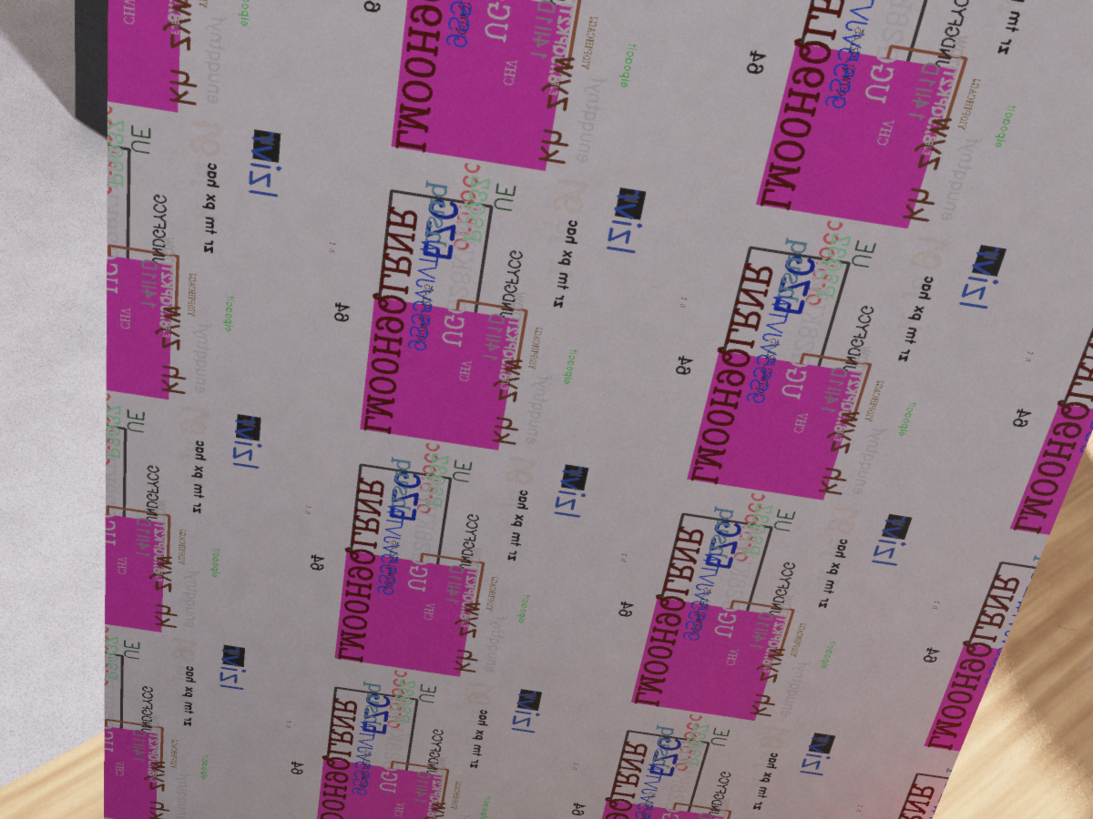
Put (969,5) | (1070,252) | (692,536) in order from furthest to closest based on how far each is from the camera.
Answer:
(692,536) > (1070,252) > (969,5)

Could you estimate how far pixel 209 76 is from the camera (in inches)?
13.54

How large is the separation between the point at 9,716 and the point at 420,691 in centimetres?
115.3

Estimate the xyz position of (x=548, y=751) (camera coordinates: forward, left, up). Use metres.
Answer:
(0.446, -0.001, -0.077)

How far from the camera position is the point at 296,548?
0.412 metres

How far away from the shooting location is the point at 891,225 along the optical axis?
354 millimetres

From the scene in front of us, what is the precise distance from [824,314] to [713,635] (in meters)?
0.086

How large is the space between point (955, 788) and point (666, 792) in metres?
0.156

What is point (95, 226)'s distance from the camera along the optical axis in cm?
202.0

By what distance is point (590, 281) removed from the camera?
365mm

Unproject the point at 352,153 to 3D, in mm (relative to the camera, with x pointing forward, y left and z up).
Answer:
(352, 34, 46)

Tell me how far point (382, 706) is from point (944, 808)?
0.204 meters

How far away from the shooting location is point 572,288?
0.367m

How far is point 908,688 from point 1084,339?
97 millimetres

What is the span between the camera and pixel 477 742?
446 mm

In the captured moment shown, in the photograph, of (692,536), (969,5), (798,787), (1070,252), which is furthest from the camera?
(798,787)

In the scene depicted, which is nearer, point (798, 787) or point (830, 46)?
point (830, 46)

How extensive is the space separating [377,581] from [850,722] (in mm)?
109

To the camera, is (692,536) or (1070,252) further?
(692,536)

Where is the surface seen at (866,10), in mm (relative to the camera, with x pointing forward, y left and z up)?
(328, -53, 66)

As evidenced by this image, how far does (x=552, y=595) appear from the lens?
416 millimetres

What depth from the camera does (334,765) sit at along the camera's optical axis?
1.489 ft
